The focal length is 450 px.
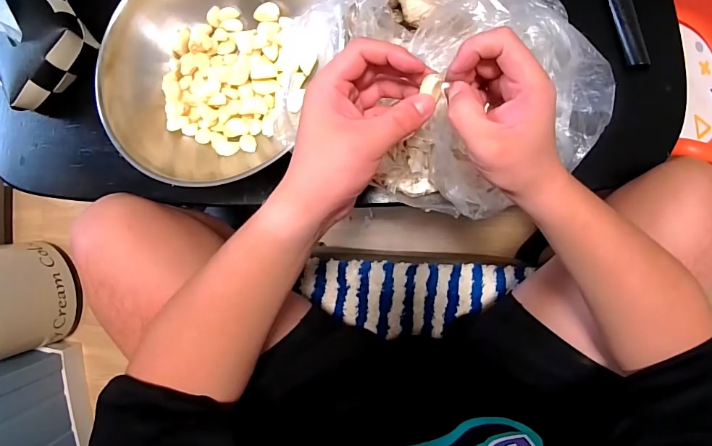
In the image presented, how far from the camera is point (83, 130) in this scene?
18.40 inches

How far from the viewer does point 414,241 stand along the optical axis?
2.823 feet

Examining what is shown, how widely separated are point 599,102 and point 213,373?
0.404 meters

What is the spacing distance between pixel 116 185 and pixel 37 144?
15.9 centimetres

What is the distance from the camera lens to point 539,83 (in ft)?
0.814

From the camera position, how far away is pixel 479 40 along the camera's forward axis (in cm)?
24.5

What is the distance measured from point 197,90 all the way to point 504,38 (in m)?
0.321

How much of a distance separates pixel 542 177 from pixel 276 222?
7.09 inches

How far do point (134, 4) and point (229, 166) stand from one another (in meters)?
0.204

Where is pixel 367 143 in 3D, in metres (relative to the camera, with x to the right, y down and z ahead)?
(0.007, -0.049, 0.275)

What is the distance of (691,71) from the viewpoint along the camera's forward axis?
24.07 inches

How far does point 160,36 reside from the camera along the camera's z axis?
41.4cm

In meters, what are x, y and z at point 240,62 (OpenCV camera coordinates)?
(-0.119, -0.164, 0.428)

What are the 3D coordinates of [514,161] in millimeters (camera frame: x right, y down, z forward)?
(101, -39, 269)

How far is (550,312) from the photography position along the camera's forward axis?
1.360 feet

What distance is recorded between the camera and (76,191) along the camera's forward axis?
1.542 ft

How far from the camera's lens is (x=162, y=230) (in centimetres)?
37.3
